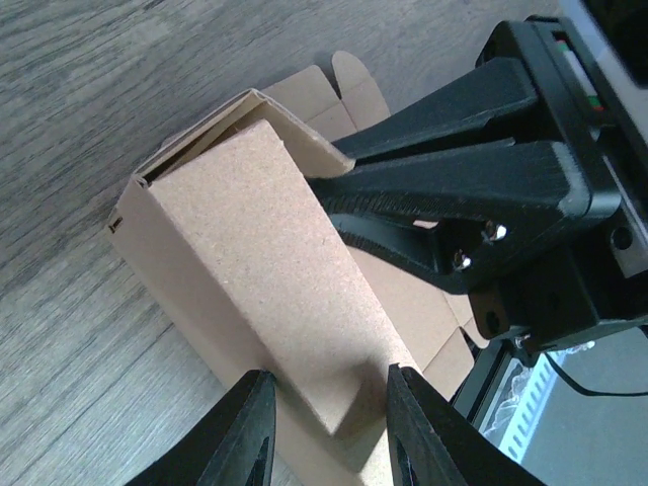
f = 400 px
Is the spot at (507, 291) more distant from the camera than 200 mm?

Nope

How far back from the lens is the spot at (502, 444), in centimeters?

It's 33.2 cm away.

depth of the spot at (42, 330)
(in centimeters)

16.5 cm from the camera.

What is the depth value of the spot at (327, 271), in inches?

About 3.5 in from the camera.

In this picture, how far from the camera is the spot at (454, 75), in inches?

The depth is 12.9 in.

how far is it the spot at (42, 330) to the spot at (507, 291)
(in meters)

approx 0.185 m

